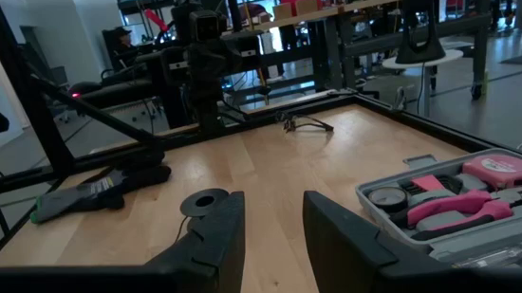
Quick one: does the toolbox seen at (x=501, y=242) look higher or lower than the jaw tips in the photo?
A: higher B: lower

B

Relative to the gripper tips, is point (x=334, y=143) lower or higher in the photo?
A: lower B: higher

B

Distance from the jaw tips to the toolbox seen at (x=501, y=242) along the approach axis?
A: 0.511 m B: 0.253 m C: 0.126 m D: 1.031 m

C

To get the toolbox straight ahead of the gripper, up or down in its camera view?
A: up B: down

B

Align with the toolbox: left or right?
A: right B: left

A

